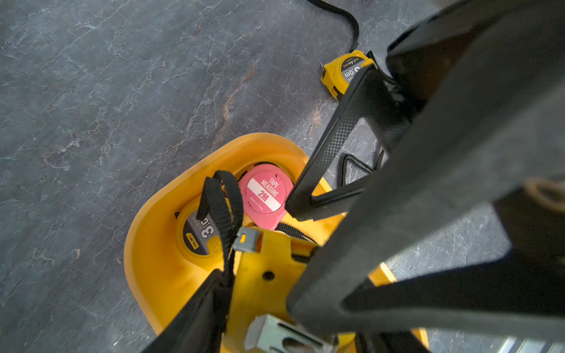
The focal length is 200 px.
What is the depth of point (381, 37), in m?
0.289
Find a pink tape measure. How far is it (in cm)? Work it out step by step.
Location: (265, 185)
Opposite edges: (248, 215), (283, 172)
Size in pixels = √((283 − 248)² + (215 − 172)²) = 55 px
Actual size ≈ 5.4 cm
Distance = focal length × actual size / size in pixels = 200 × 5.4 / 55 = 19.6 cm
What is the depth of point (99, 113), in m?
0.221
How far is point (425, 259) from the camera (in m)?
0.237
